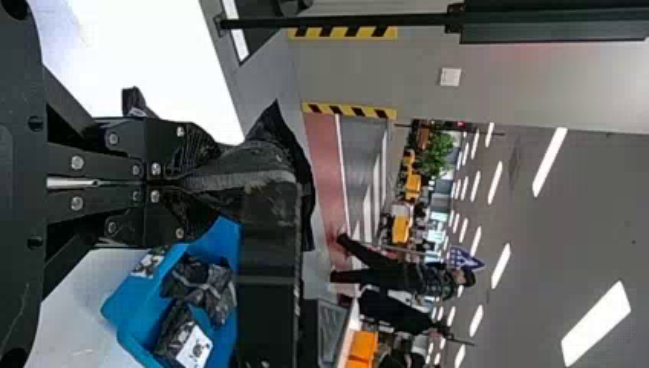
What is the distance between the camera and the spot at pixel [156, 316]?
a: 0.53m
b: 0.24m
c: 0.16m
d: 0.36m
Answer:
a
depth of the spot at pixel [495, 49]
a: 1.02m
b: 2.05m
Answer:
b
Find the depth of the spot at pixel [605, 253].
a: 5.74m
b: 2.91m
Answer:
b
How far does the camera sit from the spot at pixel [276, 45]?
a: 0.52m
b: 4.67m
c: 2.25m
d: 1.09m
Answer:
c
